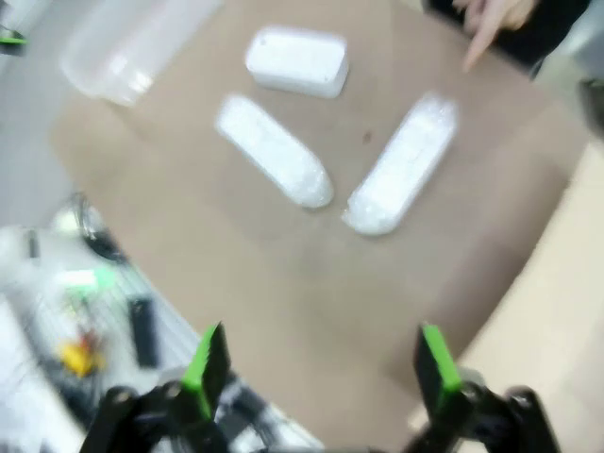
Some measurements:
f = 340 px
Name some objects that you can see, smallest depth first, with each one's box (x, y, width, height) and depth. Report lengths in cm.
- bubble-wrapped white package: [343, 93, 115, 142]; 34.1 cm
- bubble-wrapped white package: [215, 94, 118, 115]; 36.9 cm
- white plastic box: [245, 25, 104, 73]; 41.5 cm
- clear plastic container: [60, 0, 162, 106]; 57.3 cm
- yellow plastic object: [60, 344, 44, 34]; 59.9 cm

